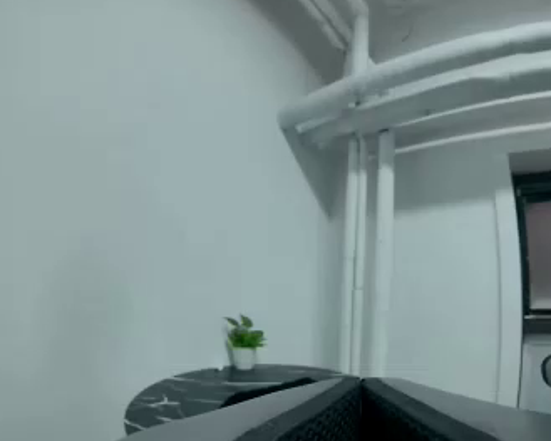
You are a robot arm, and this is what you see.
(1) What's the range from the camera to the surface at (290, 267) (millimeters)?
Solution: 1379 mm or so.
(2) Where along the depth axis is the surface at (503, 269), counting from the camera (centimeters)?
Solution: The surface at (503, 269) sits about 82.5 cm away.
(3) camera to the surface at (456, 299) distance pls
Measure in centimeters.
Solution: Approximately 95.1 cm.
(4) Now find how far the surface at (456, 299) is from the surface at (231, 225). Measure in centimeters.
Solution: About 111.3 cm.
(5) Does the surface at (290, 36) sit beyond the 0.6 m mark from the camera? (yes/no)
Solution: yes
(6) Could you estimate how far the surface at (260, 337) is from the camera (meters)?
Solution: The depth is 1.051 m.
